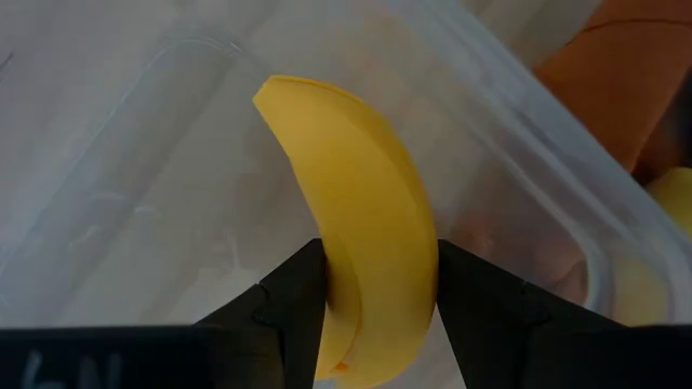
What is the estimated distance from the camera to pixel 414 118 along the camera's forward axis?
0.393 feet

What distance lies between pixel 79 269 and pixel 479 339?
0.123 metres

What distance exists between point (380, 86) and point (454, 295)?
0.228 ft

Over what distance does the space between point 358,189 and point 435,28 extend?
0.067 m

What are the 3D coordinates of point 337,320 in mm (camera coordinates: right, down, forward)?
(-3, 34, 96)

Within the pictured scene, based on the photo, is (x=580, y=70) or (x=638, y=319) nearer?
(x=580, y=70)

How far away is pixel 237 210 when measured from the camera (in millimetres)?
116

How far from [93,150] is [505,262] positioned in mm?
146

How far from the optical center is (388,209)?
3.36 inches

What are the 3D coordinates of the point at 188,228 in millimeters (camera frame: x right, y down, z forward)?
(-53, 10, 115)

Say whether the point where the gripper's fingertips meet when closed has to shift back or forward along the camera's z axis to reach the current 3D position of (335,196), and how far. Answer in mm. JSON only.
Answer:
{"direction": "back", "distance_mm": 23}

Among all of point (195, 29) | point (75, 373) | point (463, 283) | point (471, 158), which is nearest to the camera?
point (75, 373)

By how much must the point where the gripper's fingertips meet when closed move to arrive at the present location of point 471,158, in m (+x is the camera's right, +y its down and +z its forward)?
(0.034, -0.033, 0.015)

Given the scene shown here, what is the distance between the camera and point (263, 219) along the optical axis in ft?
0.388

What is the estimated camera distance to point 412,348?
0.096m

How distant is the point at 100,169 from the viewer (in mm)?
108

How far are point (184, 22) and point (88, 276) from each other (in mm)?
87

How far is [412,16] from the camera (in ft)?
0.371

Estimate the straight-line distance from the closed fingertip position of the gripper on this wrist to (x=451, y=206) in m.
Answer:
0.036

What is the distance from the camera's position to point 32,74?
0.329 ft

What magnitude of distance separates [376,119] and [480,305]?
1.90 inches

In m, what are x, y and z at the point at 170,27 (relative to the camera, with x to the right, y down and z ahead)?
(-0.053, -0.051, 0.102)

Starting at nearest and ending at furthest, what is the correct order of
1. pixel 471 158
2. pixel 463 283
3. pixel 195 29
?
pixel 463 283, pixel 195 29, pixel 471 158

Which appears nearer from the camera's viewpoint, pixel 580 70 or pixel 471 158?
pixel 580 70

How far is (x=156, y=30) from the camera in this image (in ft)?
0.334

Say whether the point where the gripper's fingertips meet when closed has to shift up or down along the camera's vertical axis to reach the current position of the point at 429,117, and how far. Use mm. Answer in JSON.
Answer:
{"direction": "up", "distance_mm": 47}

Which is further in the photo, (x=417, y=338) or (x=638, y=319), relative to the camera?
(x=638, y=319)
